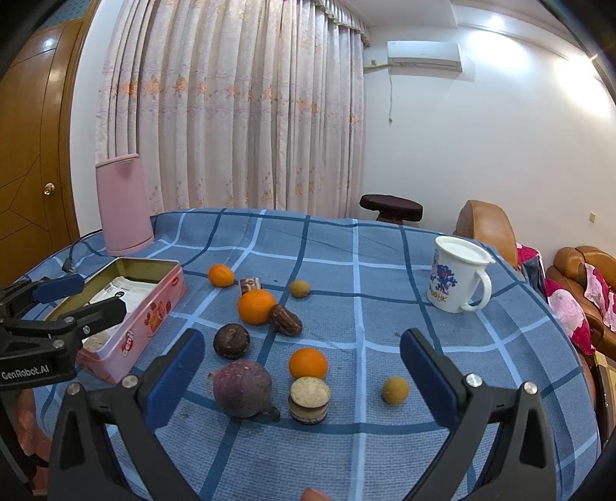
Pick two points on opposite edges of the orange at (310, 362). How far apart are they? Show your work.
True span ≈ 3.5 cm
Edges: (288, 363), (327, 362)
Span in the image = √((327 − 288)² + (363 − 362)²) = 39 px
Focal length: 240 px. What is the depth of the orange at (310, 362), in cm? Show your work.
Distance from the camera = focal length × true span ÷ span in the image = 240 × 3.5 ÷ 39 = 21.5 cm
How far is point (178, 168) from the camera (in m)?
1.037
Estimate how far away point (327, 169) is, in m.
2.112
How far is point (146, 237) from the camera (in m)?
0.484
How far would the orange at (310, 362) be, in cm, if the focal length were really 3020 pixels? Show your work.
Distance from the camera = focal length × true span ÷ span in the image = 3020 × 3.5 ÷ 39 = 271.0 cm
